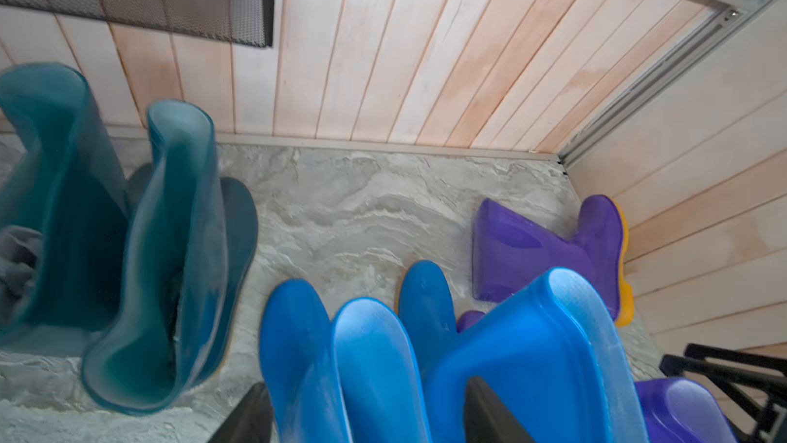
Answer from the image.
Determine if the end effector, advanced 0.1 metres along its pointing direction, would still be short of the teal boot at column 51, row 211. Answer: no
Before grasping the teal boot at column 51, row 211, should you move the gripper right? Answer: no
